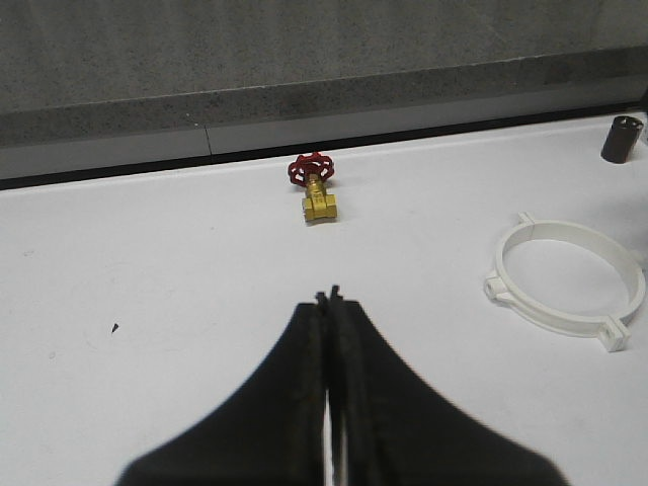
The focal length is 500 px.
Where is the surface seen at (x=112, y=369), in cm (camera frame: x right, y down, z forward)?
(-17.0, 11.9, 40.1)

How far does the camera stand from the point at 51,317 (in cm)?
44.4

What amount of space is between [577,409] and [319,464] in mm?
357

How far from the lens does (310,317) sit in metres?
0.11

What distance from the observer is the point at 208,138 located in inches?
23.41

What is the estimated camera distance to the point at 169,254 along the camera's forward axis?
49.7cm

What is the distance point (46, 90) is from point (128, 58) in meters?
0.11

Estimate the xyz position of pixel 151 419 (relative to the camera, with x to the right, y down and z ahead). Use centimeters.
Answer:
(-12.7, 14.6, 36.8)

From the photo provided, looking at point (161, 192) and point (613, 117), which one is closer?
point (161, 192)

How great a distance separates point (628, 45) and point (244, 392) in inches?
26.69

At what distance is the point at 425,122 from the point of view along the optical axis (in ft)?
2.06

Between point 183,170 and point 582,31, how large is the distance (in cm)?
52.5

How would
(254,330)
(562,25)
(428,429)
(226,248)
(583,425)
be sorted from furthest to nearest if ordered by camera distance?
(562,25) > (226,248) > (254,330) > (583,425) > (428,429)

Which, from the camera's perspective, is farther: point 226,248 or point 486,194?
point 486,194

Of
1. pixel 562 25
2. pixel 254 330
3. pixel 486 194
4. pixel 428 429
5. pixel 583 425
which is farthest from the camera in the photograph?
pixel 562 25

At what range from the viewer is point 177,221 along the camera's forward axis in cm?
53.4

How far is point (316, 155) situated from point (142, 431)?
31.0cm

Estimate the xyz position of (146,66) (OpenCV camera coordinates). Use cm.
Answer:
(-21.3, -18.4, 59.7)

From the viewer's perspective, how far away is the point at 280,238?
0.51 meters

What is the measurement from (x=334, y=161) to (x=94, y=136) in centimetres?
27.5

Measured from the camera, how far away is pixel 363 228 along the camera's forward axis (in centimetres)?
51.5

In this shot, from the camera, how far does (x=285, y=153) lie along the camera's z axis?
2.053 feet

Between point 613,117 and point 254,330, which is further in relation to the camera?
point 613,117
